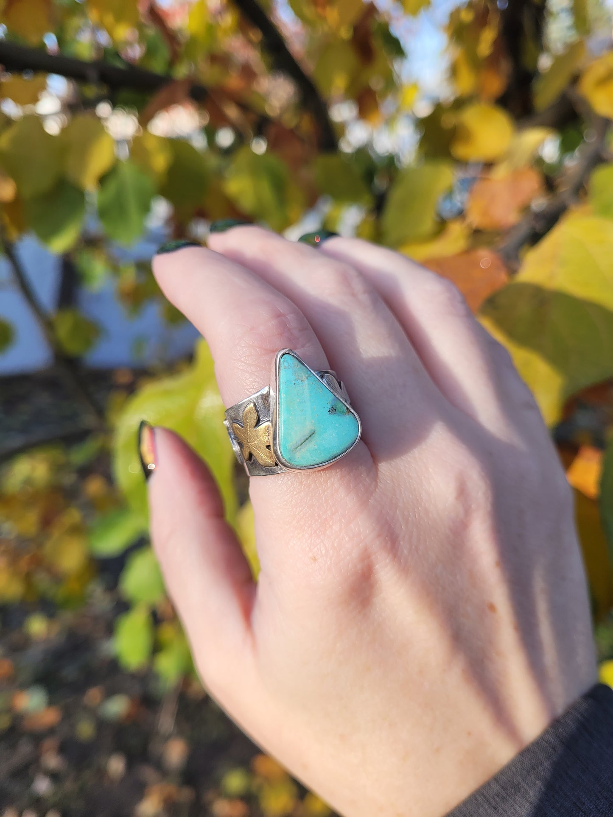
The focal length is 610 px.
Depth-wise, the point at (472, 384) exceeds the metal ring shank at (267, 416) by 1.0 in.
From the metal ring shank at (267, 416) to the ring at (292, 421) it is 0.2 in.
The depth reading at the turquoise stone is 4.1 in.
